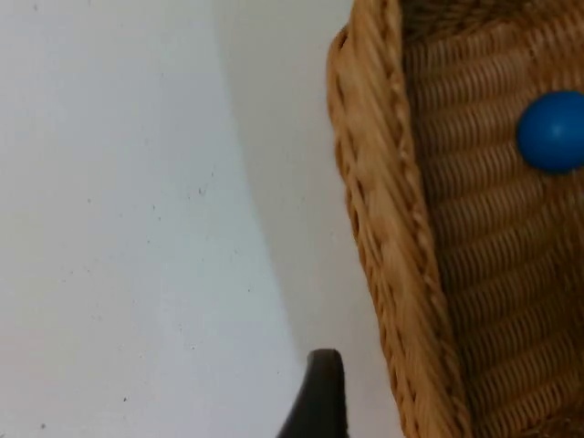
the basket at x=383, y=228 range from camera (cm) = 24.2
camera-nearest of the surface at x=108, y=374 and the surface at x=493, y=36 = surface at x=108, y=374
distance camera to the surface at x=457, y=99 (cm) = 31.7
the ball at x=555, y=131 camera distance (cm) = 31.6
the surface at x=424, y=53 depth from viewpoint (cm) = 31.2
